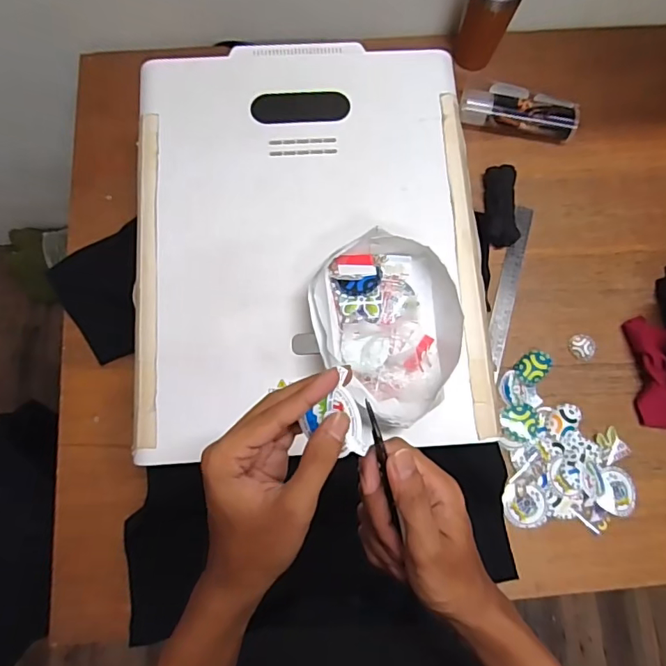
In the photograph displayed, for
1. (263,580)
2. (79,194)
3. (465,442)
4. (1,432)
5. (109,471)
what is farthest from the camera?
(1,432)

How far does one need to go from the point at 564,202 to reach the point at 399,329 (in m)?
0.43

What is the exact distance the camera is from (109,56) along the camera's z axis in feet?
2.84

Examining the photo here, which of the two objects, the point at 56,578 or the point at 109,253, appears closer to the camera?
the point at 56,578

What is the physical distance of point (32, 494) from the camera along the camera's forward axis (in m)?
0.98

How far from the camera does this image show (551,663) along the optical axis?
1.068 ft

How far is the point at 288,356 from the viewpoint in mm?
565

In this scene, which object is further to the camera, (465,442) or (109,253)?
(109,253)

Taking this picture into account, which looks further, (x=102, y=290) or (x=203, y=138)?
(x=102, y=290)

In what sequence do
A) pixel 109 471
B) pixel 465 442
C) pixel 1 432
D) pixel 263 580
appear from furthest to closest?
pixel 1 432 > pixel 109 471 > pixel 465 442 > pixel 263 580

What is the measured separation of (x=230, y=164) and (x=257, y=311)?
189 millimetres

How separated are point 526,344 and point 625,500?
0.816 feet

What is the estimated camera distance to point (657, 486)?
0.69m

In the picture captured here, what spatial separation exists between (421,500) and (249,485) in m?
0.11

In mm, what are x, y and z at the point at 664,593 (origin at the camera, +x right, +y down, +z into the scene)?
(913, 715, 1370)

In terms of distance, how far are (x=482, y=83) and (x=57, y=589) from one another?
979 millimetres

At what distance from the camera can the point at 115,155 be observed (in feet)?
2.68

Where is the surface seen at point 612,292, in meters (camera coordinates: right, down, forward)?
(0.426, -0.062, 0.761)

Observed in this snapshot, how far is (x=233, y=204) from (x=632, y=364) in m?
0.61

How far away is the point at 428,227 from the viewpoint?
0.59 m

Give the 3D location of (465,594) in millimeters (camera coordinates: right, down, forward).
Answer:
(86, 169, 321)

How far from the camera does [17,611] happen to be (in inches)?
36.73

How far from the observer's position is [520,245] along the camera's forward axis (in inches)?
30.56
